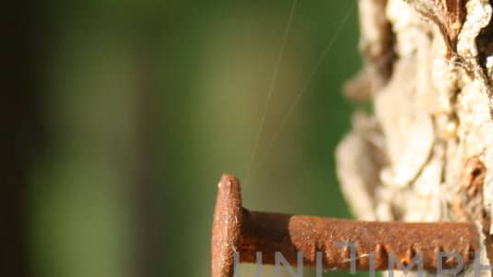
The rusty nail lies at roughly 11.2 cm from the camera.
